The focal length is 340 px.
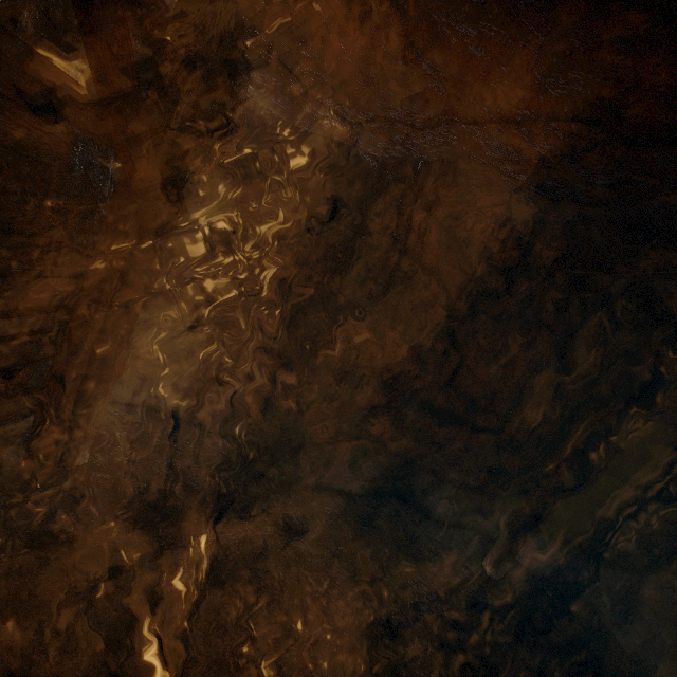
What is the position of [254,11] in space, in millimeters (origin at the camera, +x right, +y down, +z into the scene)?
(-634, -2467, 2551)

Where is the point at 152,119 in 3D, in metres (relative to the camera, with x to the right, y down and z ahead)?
(-1.42, -1.68, 2.60)

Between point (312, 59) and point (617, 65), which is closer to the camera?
point (617, 65)

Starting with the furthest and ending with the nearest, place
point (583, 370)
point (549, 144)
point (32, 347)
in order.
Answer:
point (583, 370) > point (32, 347) > point (549, 144)

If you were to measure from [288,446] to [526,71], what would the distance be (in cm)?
454

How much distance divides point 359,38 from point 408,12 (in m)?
0.40

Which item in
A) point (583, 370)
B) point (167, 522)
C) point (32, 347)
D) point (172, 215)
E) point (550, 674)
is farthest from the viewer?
point (583, 370)

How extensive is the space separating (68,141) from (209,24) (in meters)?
1.32

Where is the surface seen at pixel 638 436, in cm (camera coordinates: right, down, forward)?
(451, 147, 509)

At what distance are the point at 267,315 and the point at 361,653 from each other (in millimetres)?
3927

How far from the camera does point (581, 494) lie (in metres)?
5.46

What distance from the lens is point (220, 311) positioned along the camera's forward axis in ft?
16.3

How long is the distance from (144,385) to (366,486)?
3.76 m

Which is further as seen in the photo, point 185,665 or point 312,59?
point 312,59

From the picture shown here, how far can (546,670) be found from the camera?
3.69 metres

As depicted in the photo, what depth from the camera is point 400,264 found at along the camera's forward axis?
175 inches

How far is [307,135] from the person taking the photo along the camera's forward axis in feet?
14.6

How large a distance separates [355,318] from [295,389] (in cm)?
132

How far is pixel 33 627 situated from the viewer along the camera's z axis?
7.20 feet

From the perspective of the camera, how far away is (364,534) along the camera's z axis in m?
4.64

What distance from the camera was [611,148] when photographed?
6.93 feet

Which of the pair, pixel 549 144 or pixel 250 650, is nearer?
pixel 549 144

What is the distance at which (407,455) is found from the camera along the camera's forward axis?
17.9 feet
